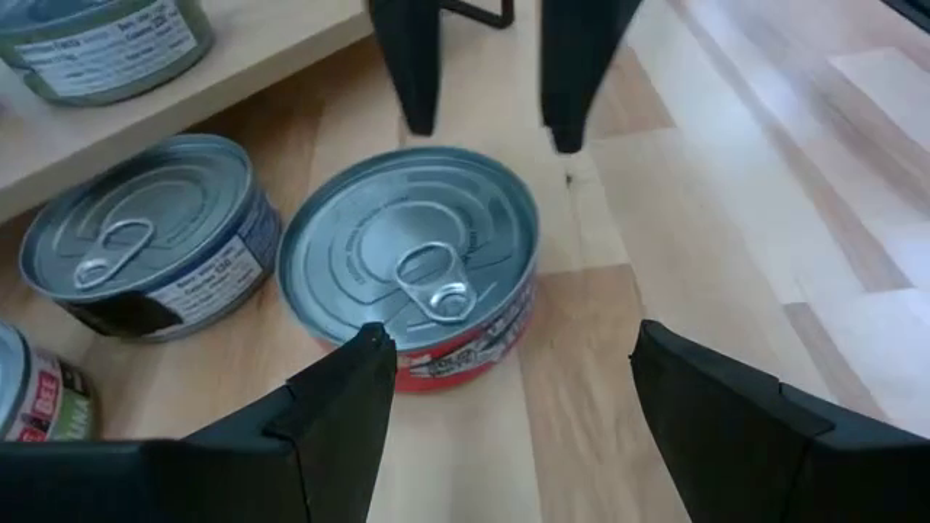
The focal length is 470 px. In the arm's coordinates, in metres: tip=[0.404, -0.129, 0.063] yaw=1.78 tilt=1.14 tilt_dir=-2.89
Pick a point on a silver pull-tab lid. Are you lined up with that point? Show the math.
Silver pull-tab lid: at (443, 295)
Where the gripper would land if lowered straight down: (518, 435)
Error right in the picture: about -0.019 m
Error up in the picture: about 0.027 m
Picture right, in the arm's axes = (cos(yaw), sin(yaw)) = (cos(1.78), sin(1.78)) = (-0.208, 0.978)
Picture up, in the arm's axes = (-sin(yaw), cos(yaw)) = (-0.978, -0.208)
Move = error right * picture right + error up * picture up = -0.019 * (-0.208, 0.978) + 0.027 * (-0.978, -0.208) = (-0.022, -0.024) m
New position = tip + move = (0.404, -0.129) + (-0.022, -0.024) = (0.382, -0.153) m
Length of the move = sqrt((-0.022)^2 + (-0.024)^2) = 0.033 m
Lined up (within 0.02 m)? 0.033 >= 0.02, so no
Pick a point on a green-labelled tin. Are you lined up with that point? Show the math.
Green-labelled tin: at (92, 51)
Where the gripper would land if lowered straight down: (518, 435)
Error right in the picture: about -0.158 m
Error up in the picture: about 0.130 m
Picture right, in the arm's axes = (cos(yaw), sin(yaw)) = (cos(1.78), sin(1.78)) = (-0.208, 0.978)
Picture up, in the arm's axes = (-sin(yaw), cos(yaw)) = (-0.978, -0.208)
Move = error right * picture right + error up * picture up = -0.158 * (-0.208, 0.978) + 0.130 * (-0.978, -0.208) = (-0.094, -0.182) m
New position = tip + move = (0.404, -0.129) + (-0.094, -0.182) = (0.310, -0.311) m
Length of the move = sqrt((-0.094)^2 + (-0.182)^2) = 0.205 m
Lined up (within 0.02 m)? 0.205 >= 0.02, so no
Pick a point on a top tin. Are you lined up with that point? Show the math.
Top tin: at (134, 224)
Where the gripper would land if lowered straight down: (518, 435)
Error right in the picture: about -0.141 m
Error up in the picture: about 0.075 m
Picture right, in the arm's axes = (cos(yaw), sin(yaw)) = (cos(1.78), sin(1.78)) = (-0.208, 0.978)
Picture up, in the arm's axes = (-sin(yaw), cos(yaw)) = (-0.978, -0.208)
Move = error right * picture right + error up * picture up = -0.141 * (-0.208, 0.978) + 0.075 * (-0.978, -0.208) = (-0.044, -0.153) m
New position = tip + move = (0.404, -0.129) + (-0.044, -0.153) = (0.360, -0.282) m
Length of the move = sqrt((-0.044)^2 + (-0.153)^2) = 0.159 m
Lined up (within 0.02 m)? 0.159 >= 0.02, so no
